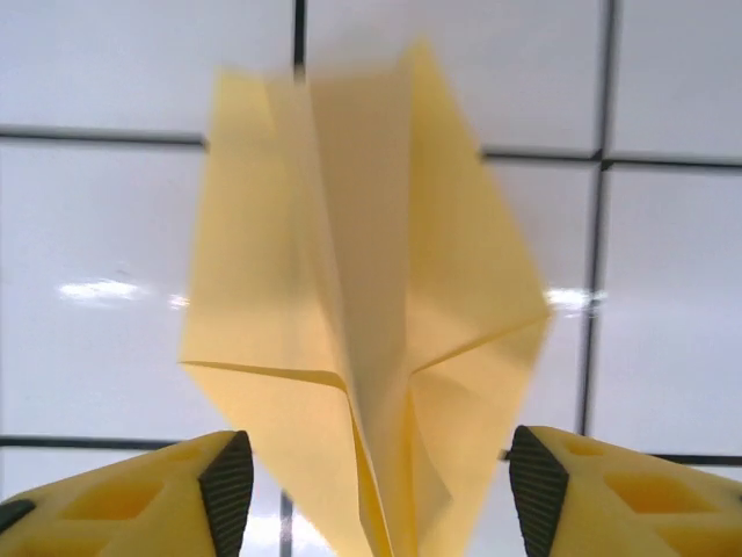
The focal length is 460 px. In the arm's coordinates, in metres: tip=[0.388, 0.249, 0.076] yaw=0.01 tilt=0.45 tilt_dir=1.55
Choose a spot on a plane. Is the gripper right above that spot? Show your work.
Plane: pixel (371, 302)
Going straight down, the gripper lands at: (377, 390)
Gap right in the image ≈ -0.001 m
Gap up in the image ≈ 0.028 m
Image right, in the arm's axes = (cos(yaw), sin(yaw)) = (cos(0.01), sin(0.01)) = (1.000, 0.010)
Image up, in the arm's axes = (-sin(yaw), cos(yaw)) = (-0.010, 1.000)
Move = gap right × image right + gap up × image up = -0.001 × (1.000, 0.010) + 0.028 × (-0.010, 1.000) = (-0.001, 0.028) m
Target = tip + move = (0.388, 0.249) + (-0.001, 0.028) = (0.387, 0.277) m
Length of the move = √((-0.001)² + 0.028²) = 0.028 m
Lined up (within 0.02 m)? 0.028 ≥ 0.02, so no
